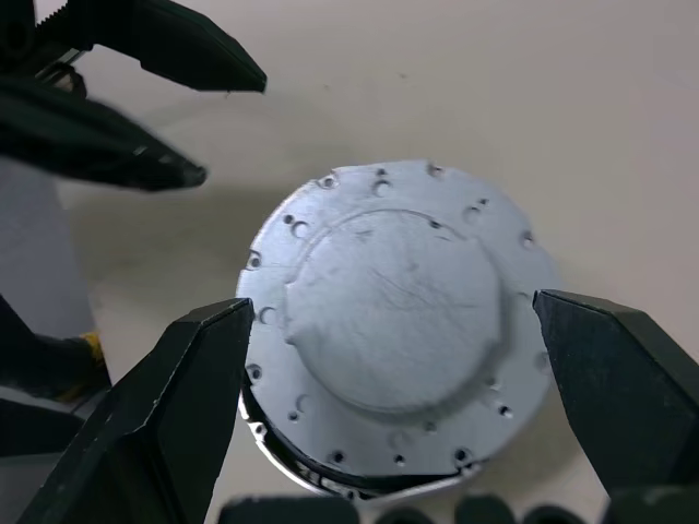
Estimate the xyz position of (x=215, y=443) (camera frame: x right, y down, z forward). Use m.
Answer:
(-0.023, 0.032, 0.075)

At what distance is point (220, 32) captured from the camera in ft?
0.536

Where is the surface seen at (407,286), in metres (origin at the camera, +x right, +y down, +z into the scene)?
(0.016, 0.006, 0.109)

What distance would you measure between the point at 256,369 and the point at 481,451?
6.1 centimetres

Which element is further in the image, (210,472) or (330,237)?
(330,237)

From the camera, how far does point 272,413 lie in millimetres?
113

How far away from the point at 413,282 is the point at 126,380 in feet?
0.221

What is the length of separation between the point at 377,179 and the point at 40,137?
0.302ft

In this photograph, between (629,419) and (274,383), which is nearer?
(629,419)

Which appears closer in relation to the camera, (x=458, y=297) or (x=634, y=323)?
(x=634, y=323)

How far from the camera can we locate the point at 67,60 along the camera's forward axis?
15.2 cm

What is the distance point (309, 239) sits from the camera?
0.118 meters

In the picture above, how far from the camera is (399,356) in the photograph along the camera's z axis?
0.104 m

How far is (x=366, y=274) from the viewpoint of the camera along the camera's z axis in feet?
0.386

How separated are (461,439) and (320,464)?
3.6 centimetres

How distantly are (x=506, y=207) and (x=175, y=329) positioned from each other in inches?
3.39

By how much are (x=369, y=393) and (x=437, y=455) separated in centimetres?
2.2

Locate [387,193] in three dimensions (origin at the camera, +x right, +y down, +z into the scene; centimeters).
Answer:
(1.1, -1.8, 11.5)

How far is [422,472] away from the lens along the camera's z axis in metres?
0.104

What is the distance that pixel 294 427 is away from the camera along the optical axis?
0.364 feet

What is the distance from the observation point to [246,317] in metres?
0.096
